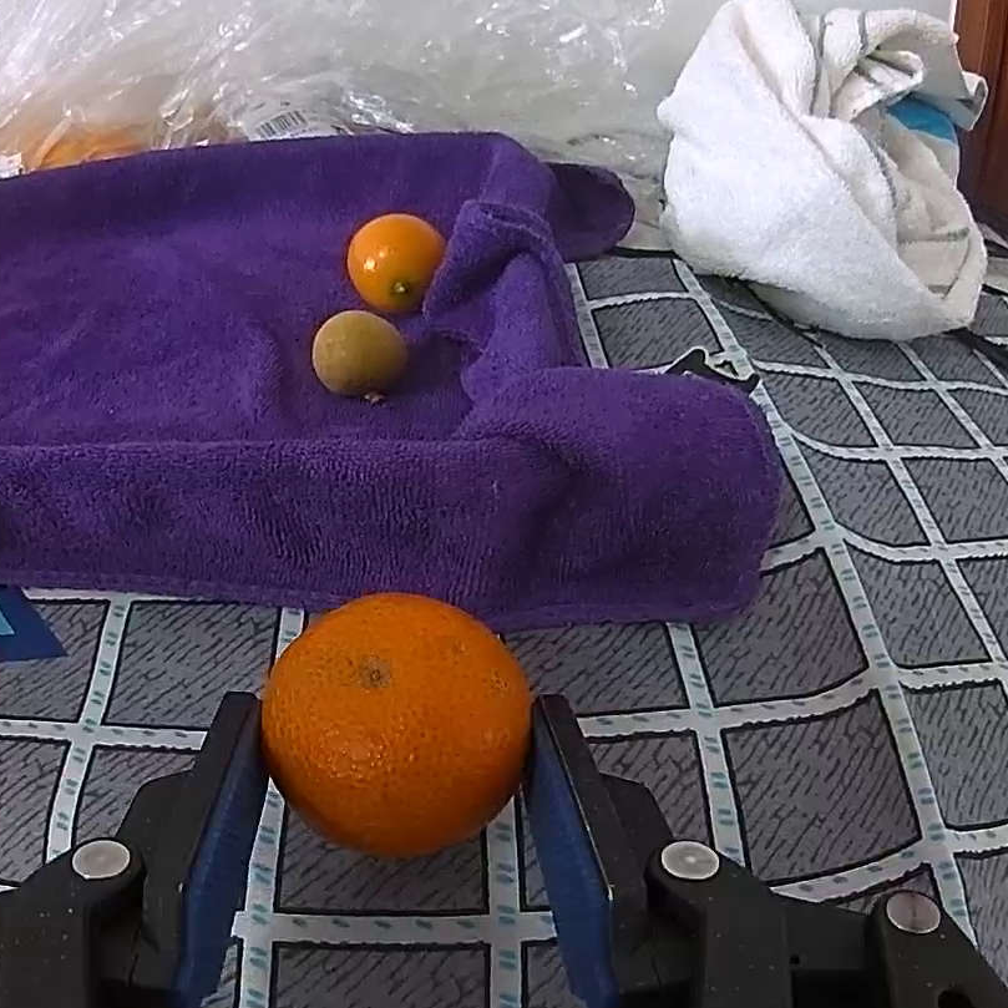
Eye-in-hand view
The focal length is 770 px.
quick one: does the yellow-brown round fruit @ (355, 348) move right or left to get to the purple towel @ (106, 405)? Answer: left
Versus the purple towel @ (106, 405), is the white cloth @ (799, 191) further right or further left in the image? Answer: right
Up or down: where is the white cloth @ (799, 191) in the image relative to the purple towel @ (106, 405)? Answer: up
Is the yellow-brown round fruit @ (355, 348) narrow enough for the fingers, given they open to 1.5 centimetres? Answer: no
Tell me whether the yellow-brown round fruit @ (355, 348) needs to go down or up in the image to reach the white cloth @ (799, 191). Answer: up
